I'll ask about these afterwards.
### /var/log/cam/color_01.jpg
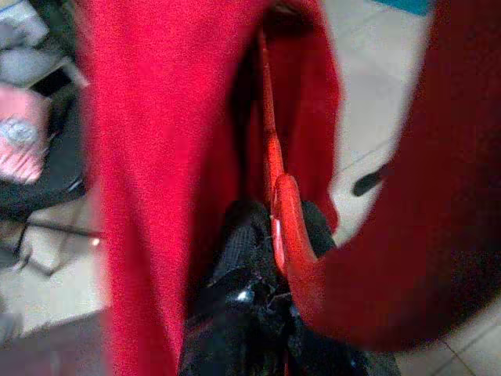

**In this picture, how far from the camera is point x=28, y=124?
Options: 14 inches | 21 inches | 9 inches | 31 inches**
31 inches

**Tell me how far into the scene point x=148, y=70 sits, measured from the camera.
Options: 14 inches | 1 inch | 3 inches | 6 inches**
3 inches

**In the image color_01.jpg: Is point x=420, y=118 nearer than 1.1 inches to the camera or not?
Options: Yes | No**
No

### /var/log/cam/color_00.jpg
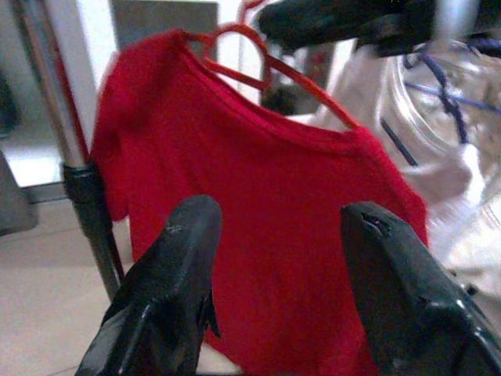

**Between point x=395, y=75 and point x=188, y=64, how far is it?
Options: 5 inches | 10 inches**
10 inches

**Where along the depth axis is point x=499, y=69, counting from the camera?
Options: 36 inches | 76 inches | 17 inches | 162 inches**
17 inches

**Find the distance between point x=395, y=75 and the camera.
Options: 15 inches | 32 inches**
15 inches

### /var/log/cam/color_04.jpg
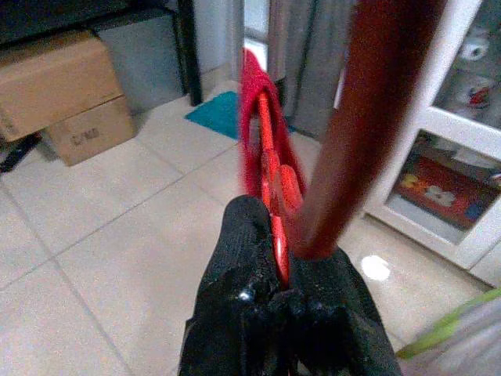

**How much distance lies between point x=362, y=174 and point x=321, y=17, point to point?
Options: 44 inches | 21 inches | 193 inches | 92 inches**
44 inches

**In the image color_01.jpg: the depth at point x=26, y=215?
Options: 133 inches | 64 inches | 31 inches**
31 inches

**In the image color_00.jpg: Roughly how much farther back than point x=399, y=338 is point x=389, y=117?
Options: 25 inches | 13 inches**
13 inches

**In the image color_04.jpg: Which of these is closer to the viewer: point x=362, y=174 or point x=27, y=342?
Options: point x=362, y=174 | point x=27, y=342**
point x=362, y=174

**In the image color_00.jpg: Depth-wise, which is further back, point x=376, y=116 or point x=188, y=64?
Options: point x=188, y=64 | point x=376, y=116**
point x=376, y=116

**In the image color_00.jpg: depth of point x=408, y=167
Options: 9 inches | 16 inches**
16 inches

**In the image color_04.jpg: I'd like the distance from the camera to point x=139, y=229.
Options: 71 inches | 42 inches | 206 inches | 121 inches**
42 inches

